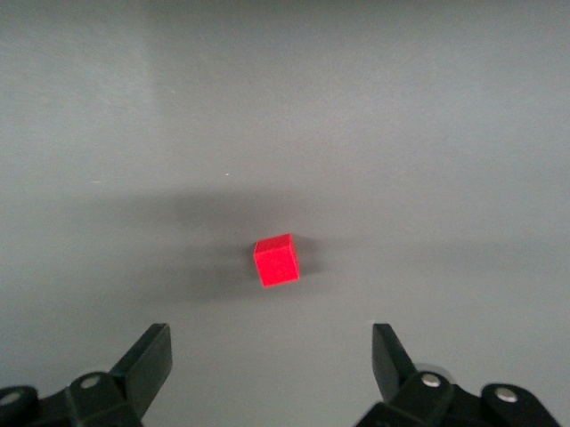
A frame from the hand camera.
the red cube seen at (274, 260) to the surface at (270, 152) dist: 0.100 m
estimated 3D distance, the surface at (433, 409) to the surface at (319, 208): 0.252 m
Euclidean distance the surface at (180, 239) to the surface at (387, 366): 0.264 m
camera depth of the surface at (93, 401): 0.096 m
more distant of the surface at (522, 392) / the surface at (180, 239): the surface at (180, 239)
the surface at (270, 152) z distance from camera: 0.322 m
